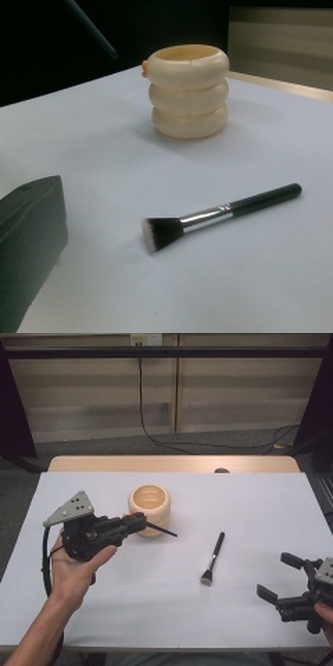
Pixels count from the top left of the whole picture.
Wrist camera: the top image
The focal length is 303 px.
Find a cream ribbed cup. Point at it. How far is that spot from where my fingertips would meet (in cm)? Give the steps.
Where the fingertips would meet: at (206, 183), depth ≈ 11.2 cm
Cream ribbed cup: at (188, 89), depth ≈ 34.5 cm
Ahead = object depth - fingertip depth = 34.5 - 11.2 = 23.3 cm
Right of the fingertips ≈ -0.3 cm
Down from the fingertips ≈ -9.3 cm
Straight-line distance = √(ahead² + right² + down²) = √(23.3² + (-0.3)² + (-9.3)²) = 25.1 cm
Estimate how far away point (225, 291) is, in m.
0.20
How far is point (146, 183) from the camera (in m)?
0.31
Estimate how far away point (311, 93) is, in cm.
53.7
